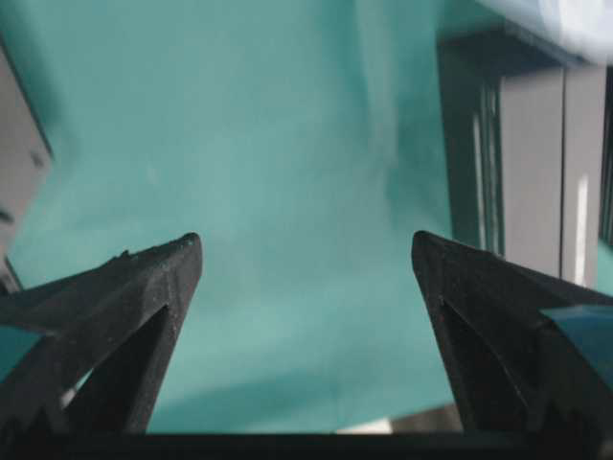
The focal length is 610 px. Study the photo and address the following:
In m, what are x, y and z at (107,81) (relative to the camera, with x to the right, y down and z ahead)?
(-0.102, -0.077, 0.328)

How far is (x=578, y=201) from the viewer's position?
312mm

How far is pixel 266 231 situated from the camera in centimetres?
39.4

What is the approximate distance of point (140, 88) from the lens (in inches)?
13.10

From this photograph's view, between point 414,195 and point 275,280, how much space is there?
109 mm

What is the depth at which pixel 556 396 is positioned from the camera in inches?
3.53

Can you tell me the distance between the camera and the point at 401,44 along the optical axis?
34.6cm

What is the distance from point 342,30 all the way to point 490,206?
0.126m

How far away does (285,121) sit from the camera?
14.07 inches

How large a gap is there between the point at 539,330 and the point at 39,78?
29.9 cm

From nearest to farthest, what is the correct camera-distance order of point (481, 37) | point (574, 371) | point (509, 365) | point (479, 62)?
point (574, 371) < point (509, 365) < point (479, 62) < point (481, 37)

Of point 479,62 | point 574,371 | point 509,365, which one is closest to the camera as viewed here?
point 574,371

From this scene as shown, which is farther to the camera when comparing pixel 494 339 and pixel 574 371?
pixel 494 339

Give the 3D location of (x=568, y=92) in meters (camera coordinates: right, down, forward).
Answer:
(0.125, -0.061, 0.280)

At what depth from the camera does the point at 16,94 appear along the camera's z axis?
31.3 cm

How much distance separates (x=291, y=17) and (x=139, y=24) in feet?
0.263

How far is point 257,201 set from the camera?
1.250 ft

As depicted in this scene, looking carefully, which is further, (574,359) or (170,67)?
(170,67)

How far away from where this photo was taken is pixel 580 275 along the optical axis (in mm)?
338

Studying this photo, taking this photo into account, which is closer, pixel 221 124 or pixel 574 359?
pixel 574 359

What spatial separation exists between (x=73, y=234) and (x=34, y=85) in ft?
0.305

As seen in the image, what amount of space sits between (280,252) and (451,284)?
0.270 metres

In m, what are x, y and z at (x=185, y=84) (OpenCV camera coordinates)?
(-0.062, -0.078, 0.336)
